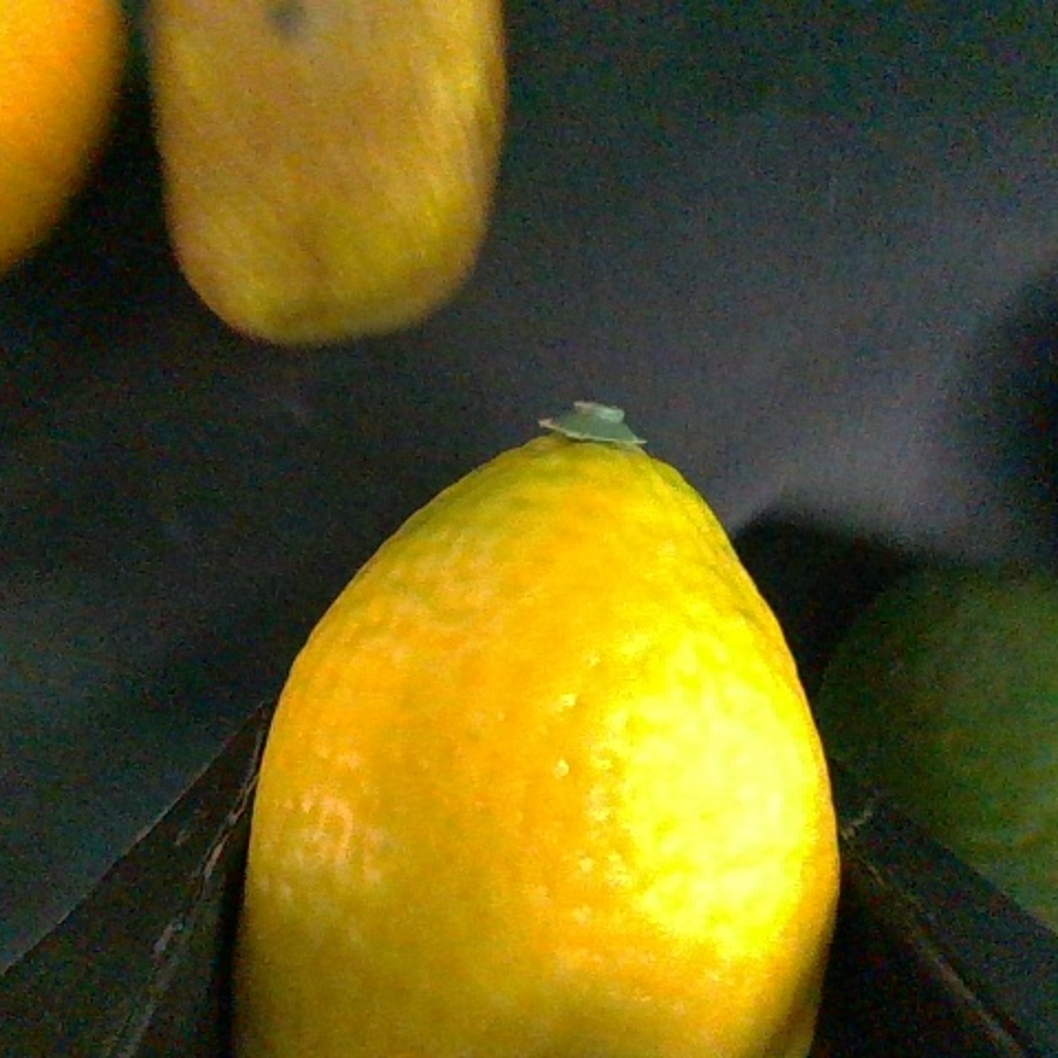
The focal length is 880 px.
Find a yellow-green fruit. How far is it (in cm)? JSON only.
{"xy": [325, 155], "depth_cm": 12.5}
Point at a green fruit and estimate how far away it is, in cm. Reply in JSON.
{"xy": [1006, 752], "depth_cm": 10.6}
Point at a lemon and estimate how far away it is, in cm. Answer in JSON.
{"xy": [543, 772], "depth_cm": 6.5}
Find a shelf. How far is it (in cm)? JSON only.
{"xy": [785, 221], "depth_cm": 15.8}
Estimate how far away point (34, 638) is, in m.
0.175
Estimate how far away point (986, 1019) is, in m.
0.060
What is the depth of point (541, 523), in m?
0.075
